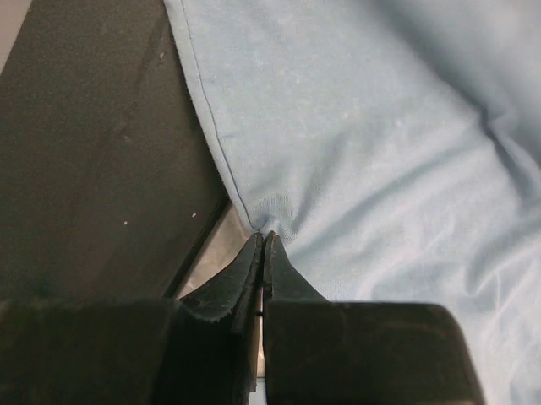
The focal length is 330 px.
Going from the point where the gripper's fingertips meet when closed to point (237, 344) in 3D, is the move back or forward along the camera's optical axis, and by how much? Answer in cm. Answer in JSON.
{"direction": "back", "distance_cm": 9.4}

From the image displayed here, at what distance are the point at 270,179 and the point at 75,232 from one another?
0.108 meters

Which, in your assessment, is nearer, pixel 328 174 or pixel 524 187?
pixel 328 174

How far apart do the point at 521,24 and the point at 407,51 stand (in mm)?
68

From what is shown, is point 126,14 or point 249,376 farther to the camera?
point 126,14

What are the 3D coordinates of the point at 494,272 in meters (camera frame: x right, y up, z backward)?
(0.165, -0.054, -0.248)

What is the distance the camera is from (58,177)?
167mm

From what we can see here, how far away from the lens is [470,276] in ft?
0.819

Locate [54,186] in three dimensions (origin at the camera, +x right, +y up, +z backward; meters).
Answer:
(-0.113, 0.008, -0.168)

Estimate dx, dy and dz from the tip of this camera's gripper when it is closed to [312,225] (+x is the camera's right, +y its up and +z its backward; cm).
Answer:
(2.6, 0.4, -4.3)

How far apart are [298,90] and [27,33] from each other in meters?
0.126

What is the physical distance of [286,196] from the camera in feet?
0.604

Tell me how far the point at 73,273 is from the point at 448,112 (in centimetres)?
23.4

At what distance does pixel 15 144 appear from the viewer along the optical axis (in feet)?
0.520

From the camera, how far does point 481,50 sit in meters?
0.182

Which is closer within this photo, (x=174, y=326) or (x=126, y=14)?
(x=174, y=326)

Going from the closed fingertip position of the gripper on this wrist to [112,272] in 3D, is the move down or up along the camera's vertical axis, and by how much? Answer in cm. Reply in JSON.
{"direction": "down", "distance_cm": 2.2}

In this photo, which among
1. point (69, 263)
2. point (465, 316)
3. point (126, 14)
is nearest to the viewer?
point (126, 14)

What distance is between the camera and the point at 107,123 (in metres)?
0.164

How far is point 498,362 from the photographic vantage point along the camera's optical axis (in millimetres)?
257

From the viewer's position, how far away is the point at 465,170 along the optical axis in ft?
0.695

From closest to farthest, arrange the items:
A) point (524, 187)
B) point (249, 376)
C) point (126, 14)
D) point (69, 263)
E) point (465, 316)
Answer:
1. point (249, 376)
2. point (126, 14)
3. point (69, 263)
4. point (524, 187)
5. point (465, 316)

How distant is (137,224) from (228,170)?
0.195ft

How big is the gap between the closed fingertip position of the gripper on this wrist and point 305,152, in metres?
0.058

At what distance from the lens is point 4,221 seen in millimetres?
168

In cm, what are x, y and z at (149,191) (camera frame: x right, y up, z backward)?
(-6.9, 0.5, -17.8)

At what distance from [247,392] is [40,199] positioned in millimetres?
152
